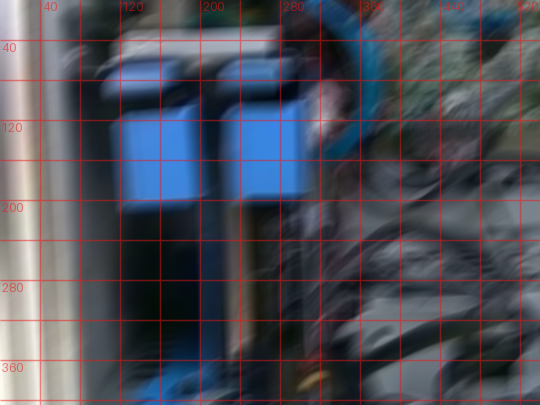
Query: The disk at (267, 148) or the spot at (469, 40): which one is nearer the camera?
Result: It's the disk at (267, 148).
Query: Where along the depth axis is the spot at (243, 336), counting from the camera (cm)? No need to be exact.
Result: Its depth is about 20 centimetres.
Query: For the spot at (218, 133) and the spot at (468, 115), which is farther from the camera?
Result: It's the spot at (468, 115).
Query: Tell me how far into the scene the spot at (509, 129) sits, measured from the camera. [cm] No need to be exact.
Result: Approximately 33 centimetres.
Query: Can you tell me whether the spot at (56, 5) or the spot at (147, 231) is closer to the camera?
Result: The spot at (56, 5) is closer to the camera.
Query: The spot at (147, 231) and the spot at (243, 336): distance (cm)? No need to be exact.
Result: It's about 11 centimetres.
